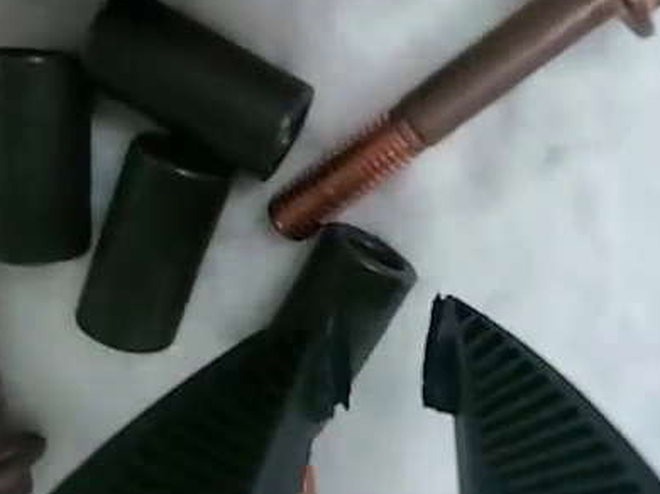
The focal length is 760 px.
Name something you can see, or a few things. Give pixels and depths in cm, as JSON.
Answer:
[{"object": "sleeves", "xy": [197, 78], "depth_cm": 12.1}, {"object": "bolts", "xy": [511, 68], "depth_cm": 12.0}]

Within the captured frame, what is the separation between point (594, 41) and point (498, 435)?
2.73 inches

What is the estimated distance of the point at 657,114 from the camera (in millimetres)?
125

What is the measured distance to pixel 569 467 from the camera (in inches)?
3.49

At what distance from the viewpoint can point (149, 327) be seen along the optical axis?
5.38 inches

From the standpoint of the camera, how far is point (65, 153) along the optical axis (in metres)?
0.132

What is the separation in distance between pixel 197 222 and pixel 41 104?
0.031 meters

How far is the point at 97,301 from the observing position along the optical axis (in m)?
0.135

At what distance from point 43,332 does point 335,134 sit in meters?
0.068

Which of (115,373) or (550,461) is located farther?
(115,373)

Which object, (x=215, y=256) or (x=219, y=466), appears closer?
(x=219, y=466)

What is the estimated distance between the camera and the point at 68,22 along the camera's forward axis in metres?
0.135

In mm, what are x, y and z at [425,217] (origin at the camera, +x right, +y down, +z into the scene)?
(17, -5, 136)

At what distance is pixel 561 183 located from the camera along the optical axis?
0.131m

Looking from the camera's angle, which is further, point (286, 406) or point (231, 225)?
point (231, 225)

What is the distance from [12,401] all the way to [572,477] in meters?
0.112

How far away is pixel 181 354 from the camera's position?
0.492 feet

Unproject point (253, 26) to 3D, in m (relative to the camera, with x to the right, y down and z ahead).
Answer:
(-0.013, -0.038, 0.131)
